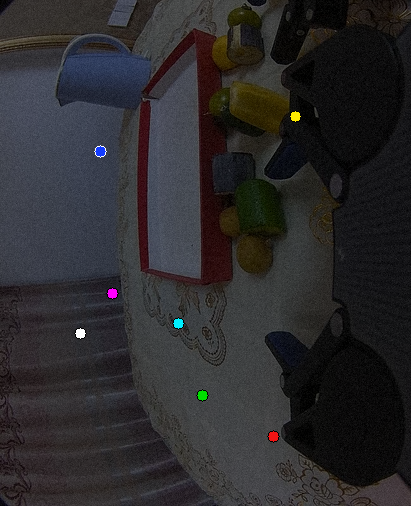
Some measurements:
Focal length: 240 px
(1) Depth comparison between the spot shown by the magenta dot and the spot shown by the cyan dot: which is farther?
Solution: The more distant is the spot shown by the magenta dot.
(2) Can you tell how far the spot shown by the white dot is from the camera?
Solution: Its depth is about 966 mm.
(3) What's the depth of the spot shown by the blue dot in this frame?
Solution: Approximately 1062 mm.
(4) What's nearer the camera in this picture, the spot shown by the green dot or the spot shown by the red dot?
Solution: the spot shown by the red dot
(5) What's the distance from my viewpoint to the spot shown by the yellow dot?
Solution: Approximately 78 mm.
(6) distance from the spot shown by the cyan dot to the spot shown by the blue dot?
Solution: About 1100 mm apart.
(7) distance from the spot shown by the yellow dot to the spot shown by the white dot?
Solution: Close to 1183 mm.
